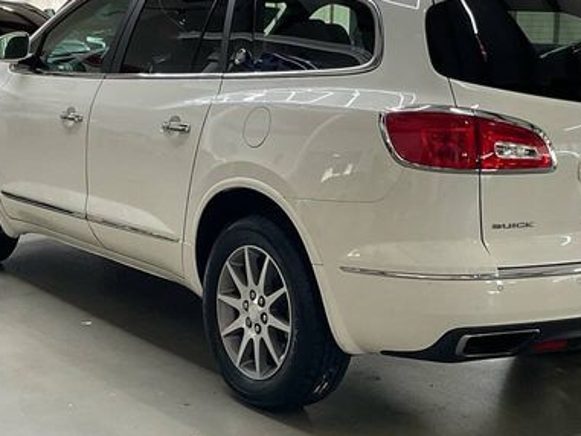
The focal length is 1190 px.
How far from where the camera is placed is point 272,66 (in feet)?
13.9

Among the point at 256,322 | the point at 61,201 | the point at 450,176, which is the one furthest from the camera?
the point at 61,201

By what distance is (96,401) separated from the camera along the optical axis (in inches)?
169

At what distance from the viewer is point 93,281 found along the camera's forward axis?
599cm

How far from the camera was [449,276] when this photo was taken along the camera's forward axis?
3.54 m

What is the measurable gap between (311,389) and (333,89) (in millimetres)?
1014

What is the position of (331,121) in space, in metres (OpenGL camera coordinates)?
(0.13, 0.31, -3.81)

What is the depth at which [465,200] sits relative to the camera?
11.6ft

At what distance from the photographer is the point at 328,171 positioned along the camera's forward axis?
3.78 metres

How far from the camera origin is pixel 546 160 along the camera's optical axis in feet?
11.8

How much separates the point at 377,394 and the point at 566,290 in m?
1.05

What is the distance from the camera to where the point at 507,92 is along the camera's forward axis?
363cm

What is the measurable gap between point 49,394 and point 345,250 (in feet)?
4.31

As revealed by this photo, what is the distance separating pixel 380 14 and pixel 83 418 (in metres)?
1.69

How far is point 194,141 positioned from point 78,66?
1.15 meters

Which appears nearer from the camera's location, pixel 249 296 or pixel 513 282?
pixel 513 282

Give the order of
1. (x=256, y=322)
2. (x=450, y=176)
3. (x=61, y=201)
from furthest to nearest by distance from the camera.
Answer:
(x=61, y=201) > (x=256, y=322) > (x=450, y=176)

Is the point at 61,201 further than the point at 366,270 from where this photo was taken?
Yes

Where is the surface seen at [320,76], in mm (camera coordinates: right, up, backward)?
(102, 473, -3979)

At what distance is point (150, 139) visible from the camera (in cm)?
460

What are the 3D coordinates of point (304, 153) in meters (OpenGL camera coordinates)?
(0.04, 0.21, -3.87)

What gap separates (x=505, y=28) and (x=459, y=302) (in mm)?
924
